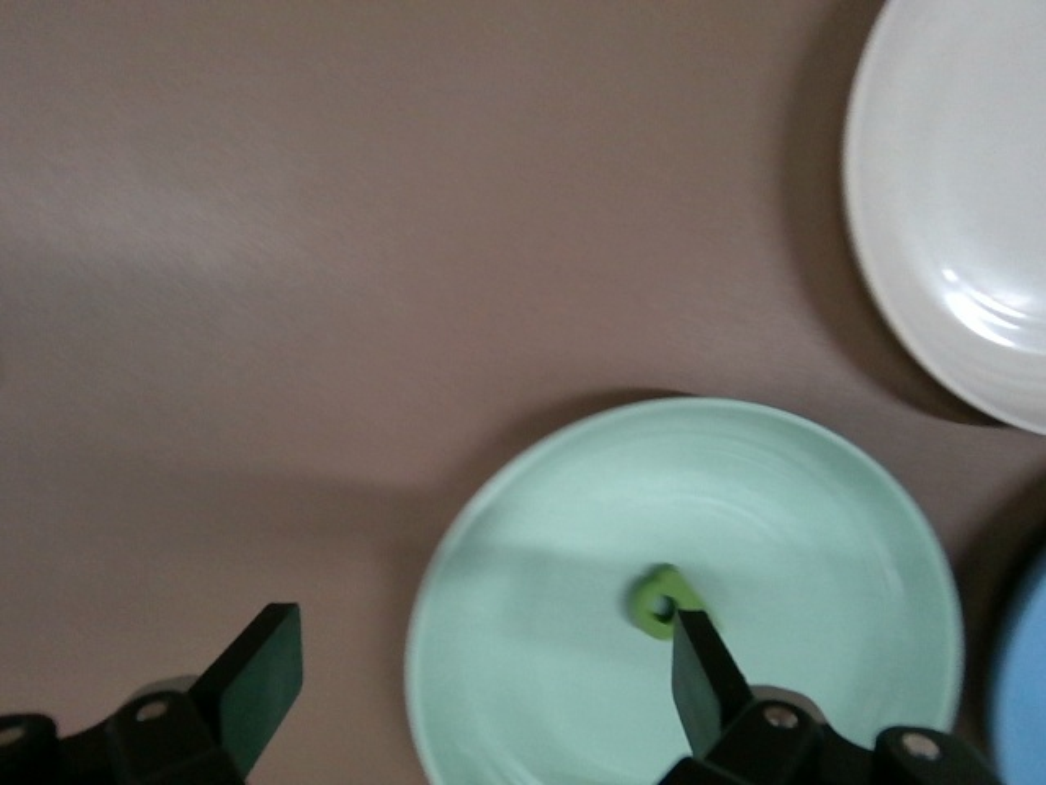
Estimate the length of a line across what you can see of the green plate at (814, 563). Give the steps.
Actual size ≈ 18.6 cm
Edges: (410, 636), (936, 541)
Size in the image = √((936 - 410)² + (636 - 541)²) = 535 px
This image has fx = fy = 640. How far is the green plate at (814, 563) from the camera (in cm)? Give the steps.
Distance = focal length × actual size / size in the image = 640 × 18.6 / 535 = 22.3 cm
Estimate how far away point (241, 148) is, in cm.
22.3
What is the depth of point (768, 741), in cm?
9.8
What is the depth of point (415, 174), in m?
0.226
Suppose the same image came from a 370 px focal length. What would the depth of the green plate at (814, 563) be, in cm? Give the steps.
Distance = focal length × actual size / size in the image = 370 × 18.6 / 535 = 12.9 cm
